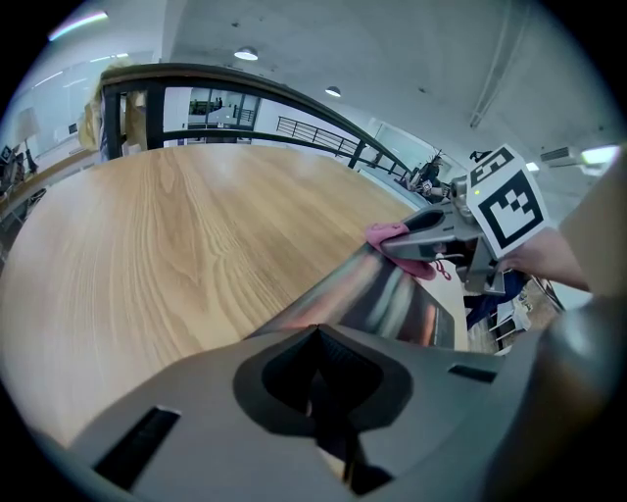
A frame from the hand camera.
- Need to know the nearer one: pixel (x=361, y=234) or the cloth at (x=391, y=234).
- the cloth at (x=391, y=234)
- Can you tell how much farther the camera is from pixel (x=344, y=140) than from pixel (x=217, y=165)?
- 4197 mm
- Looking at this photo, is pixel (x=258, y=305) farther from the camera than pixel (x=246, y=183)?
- no
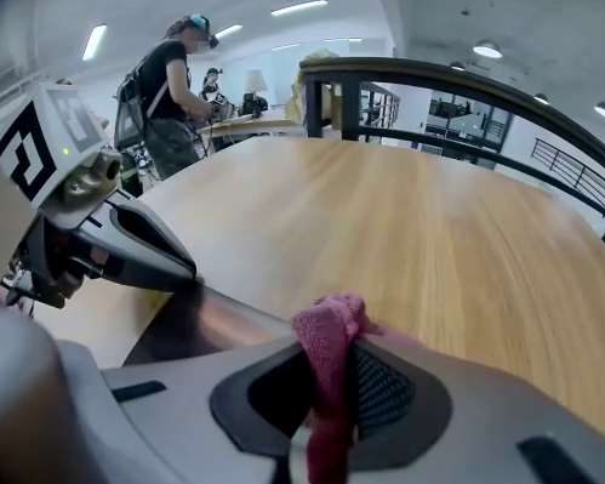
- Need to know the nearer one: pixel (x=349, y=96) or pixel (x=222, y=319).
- pixel (x=222, y=319)
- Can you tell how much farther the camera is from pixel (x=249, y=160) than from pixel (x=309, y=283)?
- 269 mm
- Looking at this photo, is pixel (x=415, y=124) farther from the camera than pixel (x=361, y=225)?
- yes
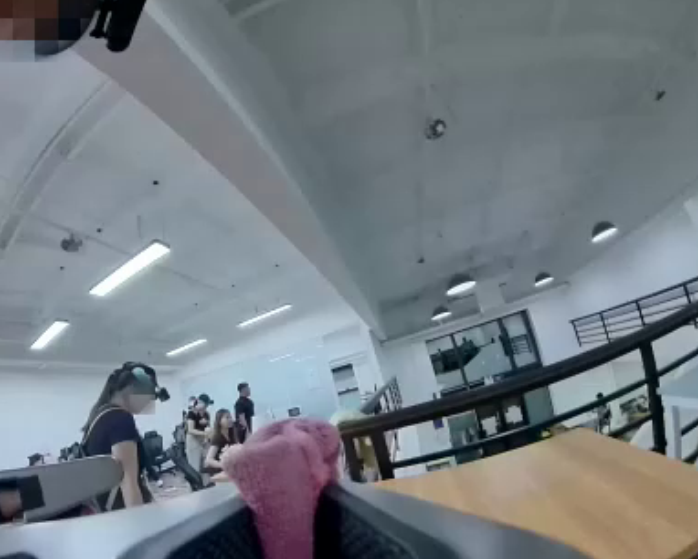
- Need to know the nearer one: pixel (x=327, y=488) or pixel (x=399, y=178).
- pixel (x=327, y=488)
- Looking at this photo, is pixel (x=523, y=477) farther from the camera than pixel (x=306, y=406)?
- no
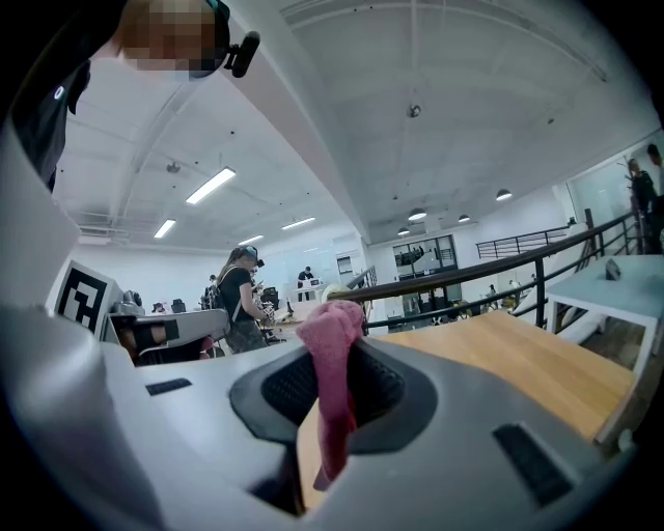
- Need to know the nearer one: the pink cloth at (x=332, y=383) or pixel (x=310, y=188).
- the pink cloth at (x=332, y=383)
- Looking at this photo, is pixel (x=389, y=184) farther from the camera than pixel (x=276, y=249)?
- no
